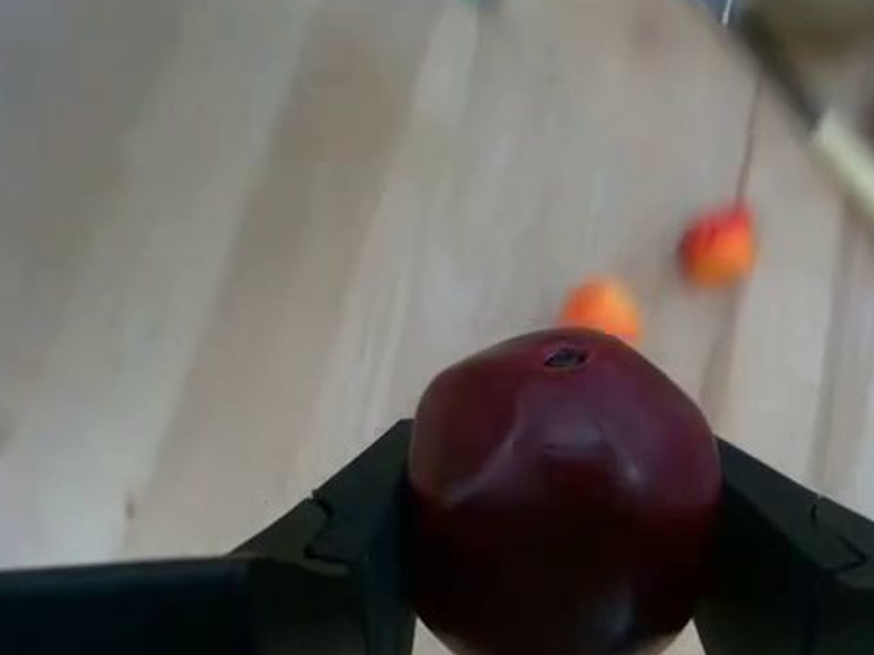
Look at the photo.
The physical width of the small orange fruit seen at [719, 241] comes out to 2.7 centimetres.
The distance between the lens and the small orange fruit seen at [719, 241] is 23.3 centimetres.
